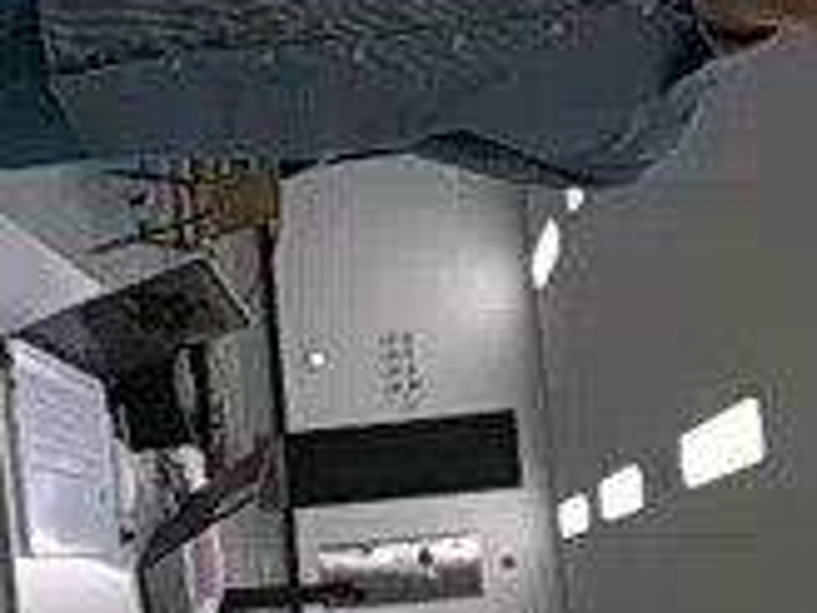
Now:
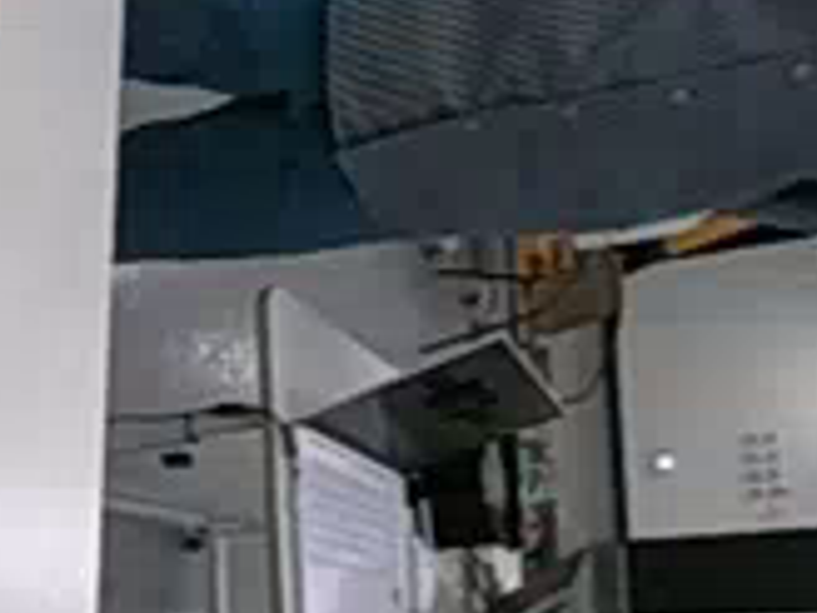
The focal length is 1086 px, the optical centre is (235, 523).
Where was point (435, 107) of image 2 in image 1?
[143, 44]
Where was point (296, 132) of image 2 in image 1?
[1, 52]
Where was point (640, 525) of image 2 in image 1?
[296, 419]
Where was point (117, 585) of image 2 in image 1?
out of view
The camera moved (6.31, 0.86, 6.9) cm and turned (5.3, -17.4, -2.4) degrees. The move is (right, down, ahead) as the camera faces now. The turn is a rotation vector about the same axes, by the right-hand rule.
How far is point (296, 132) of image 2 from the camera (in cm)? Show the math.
Same point in image 1: (1, 52)
Lens distortion: small
Corrected for the turn = (1, 52) rotated by (-5.3, 17.4, 2.4) degrees = (354, 172)
Parallax in x = 354 - 296 = 58 px
Pixels from centre = 354 - 235 = 119 px
Depth = (focal length × move right - pixels from centre × move ahead) / parallax = (1086 × 6.31 - 119 × 6.9) / 58 = (6852.66 - 821.1) / 58 = 6031.56 / 58 = 104.0 cm
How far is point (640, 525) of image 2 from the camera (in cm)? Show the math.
Same point in image 1: (296, 419)
Lens distortion: small
Corrected for the turn = (296, 419) rotated by (-5.3, 17.4, 2.4) degrees = (645, 527)
Parallax in x = 645 - 640 = 5 px, too small to triangulate
Depth by eye ≈ 905.6 cm
